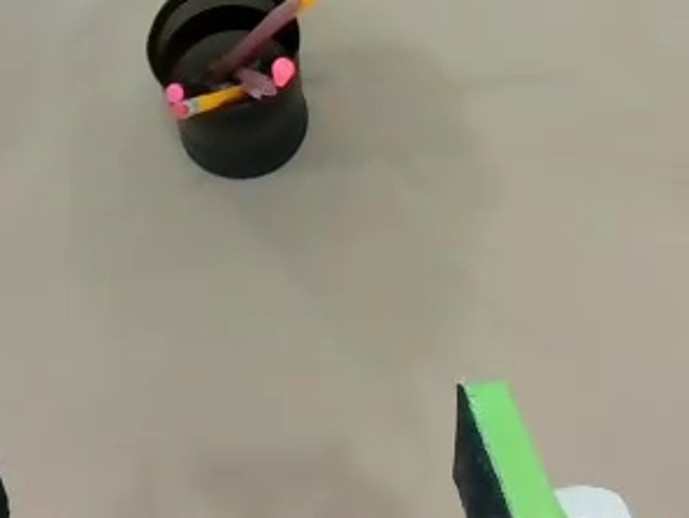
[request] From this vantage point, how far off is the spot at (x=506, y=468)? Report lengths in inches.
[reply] 4.8 inches
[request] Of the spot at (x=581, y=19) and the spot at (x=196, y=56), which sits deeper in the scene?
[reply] The spot at (x=581, y=19)
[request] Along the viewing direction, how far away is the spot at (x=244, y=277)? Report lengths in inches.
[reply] 19.7 inches
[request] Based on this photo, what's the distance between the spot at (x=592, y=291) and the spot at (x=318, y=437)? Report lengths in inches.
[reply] 7.3 inches
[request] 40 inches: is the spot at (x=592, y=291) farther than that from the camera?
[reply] No
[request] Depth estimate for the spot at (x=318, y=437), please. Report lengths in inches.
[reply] 18.7 inches
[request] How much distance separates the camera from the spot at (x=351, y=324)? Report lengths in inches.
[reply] 19.4 inches
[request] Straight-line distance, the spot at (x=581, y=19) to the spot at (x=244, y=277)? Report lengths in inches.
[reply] 11.2 inches
